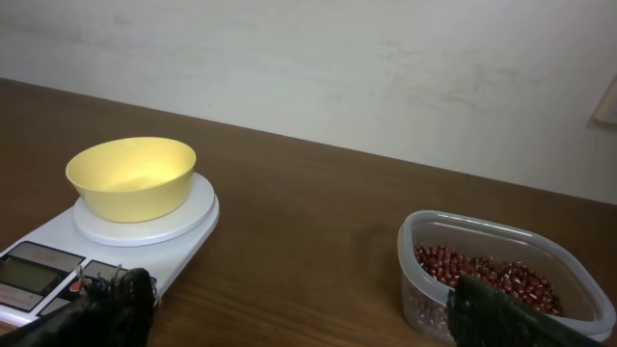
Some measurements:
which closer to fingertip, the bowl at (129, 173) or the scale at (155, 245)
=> the scale
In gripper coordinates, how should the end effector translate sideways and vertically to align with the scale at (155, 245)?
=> left: 14.8 cm and down: 12.0 cm
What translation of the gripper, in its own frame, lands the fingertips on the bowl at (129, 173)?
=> left: 21.0 cm, down: 8.3 cm and forward: 26.1 cm
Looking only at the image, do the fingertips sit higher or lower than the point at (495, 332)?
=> higher
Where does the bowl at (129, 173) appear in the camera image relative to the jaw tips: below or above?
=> above
